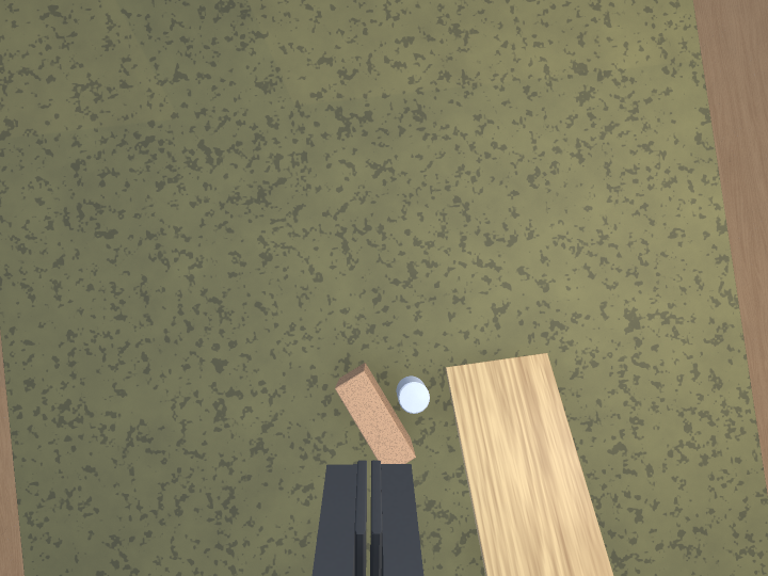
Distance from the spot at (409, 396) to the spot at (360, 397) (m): 0.052 meters
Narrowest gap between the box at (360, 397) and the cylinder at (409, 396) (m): 0.011 meters
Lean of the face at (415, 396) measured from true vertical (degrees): 90°
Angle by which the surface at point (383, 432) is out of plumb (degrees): 90°
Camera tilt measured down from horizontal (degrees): 88°
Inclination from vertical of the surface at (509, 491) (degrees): 67°
